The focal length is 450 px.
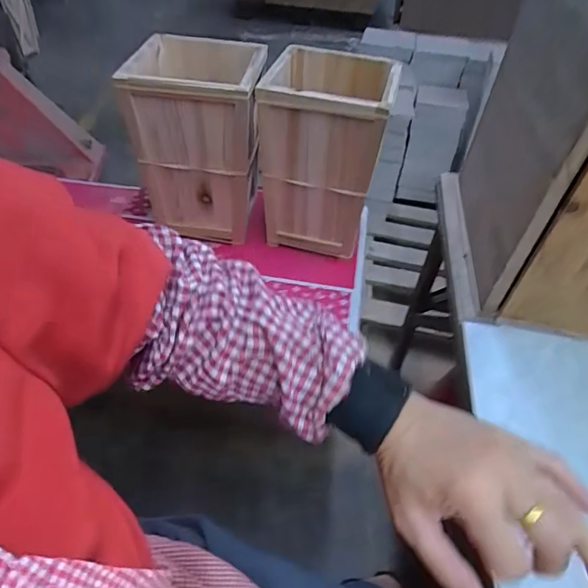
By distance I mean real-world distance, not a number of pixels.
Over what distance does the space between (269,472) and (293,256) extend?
1.719ft

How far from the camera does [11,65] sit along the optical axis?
6.117 ft

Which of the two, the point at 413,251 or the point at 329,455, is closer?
the point at 329,455

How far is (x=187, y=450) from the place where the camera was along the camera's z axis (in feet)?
3.462

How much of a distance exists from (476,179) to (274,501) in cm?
83.7

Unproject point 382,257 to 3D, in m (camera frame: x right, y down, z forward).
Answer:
(0.312, -0.128, 1.581)

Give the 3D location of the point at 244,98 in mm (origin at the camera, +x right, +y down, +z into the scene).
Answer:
(-88, -343, 790)

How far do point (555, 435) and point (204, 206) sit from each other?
31.72 inches

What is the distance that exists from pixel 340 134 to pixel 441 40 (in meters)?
1.059

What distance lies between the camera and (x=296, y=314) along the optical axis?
357 millimetres

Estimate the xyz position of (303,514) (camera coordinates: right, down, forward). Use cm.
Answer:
(2.3, 51.4, 105.0)

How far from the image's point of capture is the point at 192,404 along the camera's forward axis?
1.049 metres

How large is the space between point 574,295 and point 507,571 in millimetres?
390

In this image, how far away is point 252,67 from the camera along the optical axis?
86.5 cm

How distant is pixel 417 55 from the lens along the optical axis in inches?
63.35

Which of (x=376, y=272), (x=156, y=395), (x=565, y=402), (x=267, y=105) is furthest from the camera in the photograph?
(x=376, y=272)

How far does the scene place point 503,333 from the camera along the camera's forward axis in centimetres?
57.0

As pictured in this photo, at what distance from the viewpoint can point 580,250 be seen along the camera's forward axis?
0.499m

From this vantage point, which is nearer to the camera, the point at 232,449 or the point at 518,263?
the point at 518,263

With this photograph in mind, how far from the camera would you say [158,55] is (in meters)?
1.071

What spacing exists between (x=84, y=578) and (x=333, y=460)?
0.990 m

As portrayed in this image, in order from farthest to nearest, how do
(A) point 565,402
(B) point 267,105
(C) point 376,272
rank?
(C) point 376,272 > (B) point 267,105 > (A) point 565,402

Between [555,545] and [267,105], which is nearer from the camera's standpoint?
[555,545]
